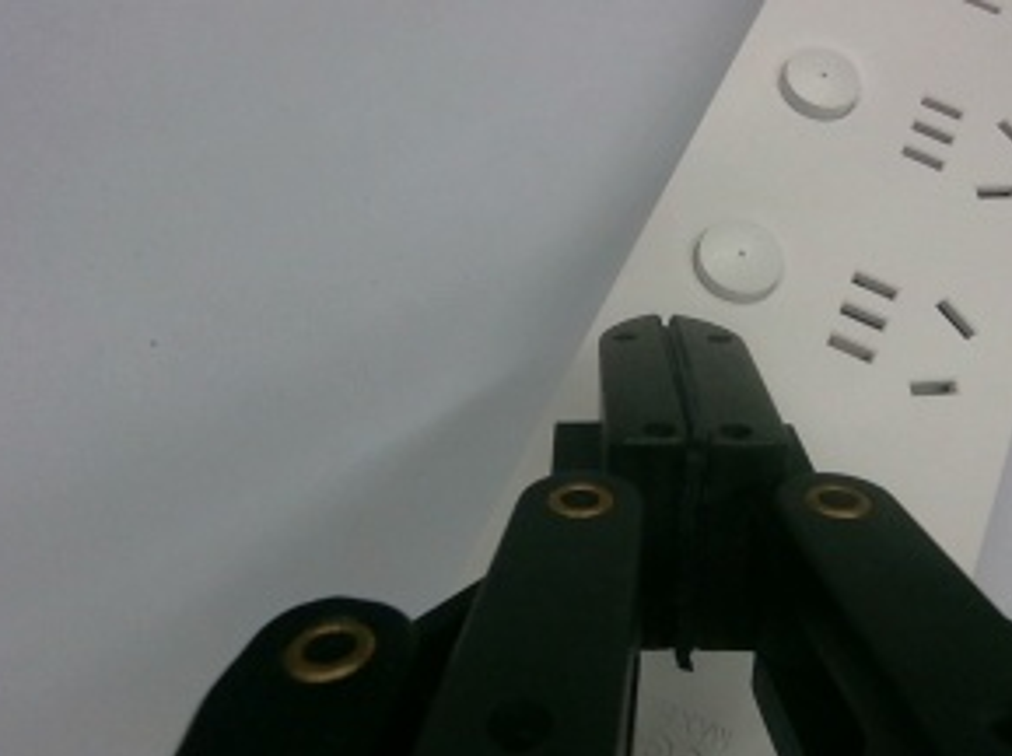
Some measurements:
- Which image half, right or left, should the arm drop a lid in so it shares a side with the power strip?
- right
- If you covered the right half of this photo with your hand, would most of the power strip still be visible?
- no
